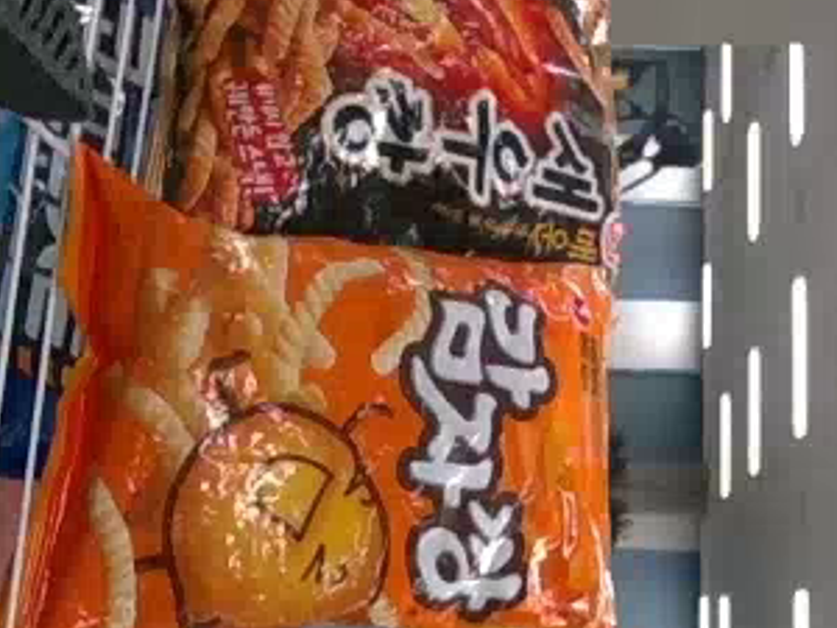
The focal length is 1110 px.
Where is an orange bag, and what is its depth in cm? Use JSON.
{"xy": [313, 428], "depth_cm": 36.6}
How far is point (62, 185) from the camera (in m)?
0.46
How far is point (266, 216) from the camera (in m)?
0.41
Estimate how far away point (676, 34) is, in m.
2.51
